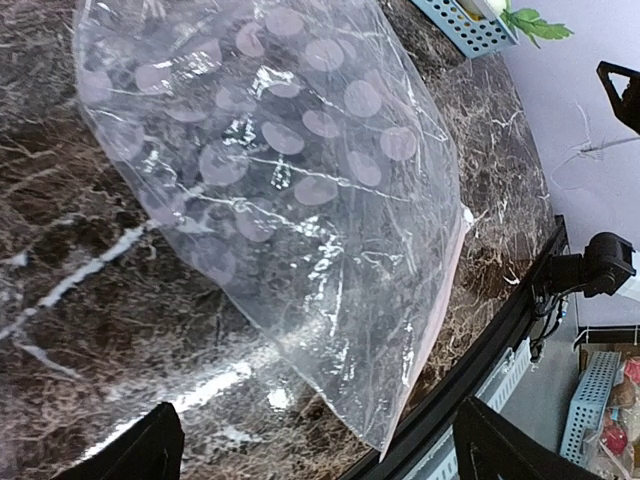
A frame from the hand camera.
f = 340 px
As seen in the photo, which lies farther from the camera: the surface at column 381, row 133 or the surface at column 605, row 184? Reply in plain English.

That's the surface at column 605, row 184.

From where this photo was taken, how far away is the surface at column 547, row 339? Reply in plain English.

Roughly 46.9 centimetres from the viewpoint.

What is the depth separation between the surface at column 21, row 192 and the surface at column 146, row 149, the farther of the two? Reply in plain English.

Roughly 4.1 centimetres.

